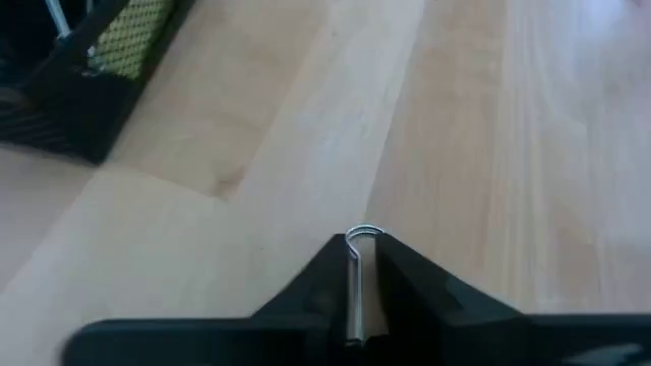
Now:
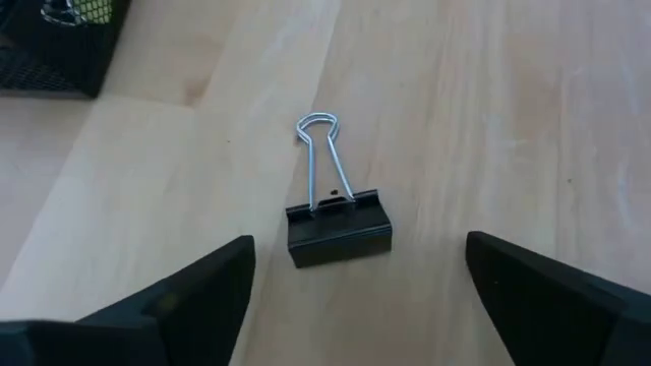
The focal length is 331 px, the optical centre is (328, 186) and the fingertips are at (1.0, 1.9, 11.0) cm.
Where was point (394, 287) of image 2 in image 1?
out of view
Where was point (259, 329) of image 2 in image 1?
out of view
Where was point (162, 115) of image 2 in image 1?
[183, 202]
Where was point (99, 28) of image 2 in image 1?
[123, 87]
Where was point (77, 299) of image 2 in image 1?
out of view
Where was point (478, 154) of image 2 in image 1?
[528, 305]
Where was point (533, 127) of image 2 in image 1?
[576, 284]
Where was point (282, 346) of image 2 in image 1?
out of view
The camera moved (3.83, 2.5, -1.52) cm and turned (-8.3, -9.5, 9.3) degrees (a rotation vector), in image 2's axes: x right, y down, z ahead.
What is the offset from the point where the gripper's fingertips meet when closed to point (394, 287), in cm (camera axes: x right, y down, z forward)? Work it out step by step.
In image 1: out of view, so can't triangulate
Depth ≈ 10.9 cm
Right of the camera = (x - centre x) × depth / focal length = (394 - 328) × 10.9 / 331 = 2.2 cm
Down from the camera = (y - centre y) × depth / focal length = (287 - 186) × 10.9 / 331 = 3.3 cm
Offset = (right, down, depth) - fingertips = (2.2, 3.3, 10.9) - (1.0, 1.9, 11.0) = (1.2, 1.4, -0.1) cm
Between the fingers? maybe
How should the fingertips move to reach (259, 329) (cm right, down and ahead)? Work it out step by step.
In image 1: out of view, so can't triangulate
Depth ≈ 10.8 cm
Right of the camera = (x - centre x) × depth / focal length = (259 - 328) × 10.8 / 331 = -2.3 cm
Down from the camera = (y - centre y) × depth / focal length = (329 - 186) × 10.8 / 331 = 4.7 cm
Offset = (right, down, depth) - fingertips = (-2.3, 4.7, 10.8) - (1.0, 1.9, 11.0) = (-3.3, 2.8, -0.2) cm
Between the fingers? no
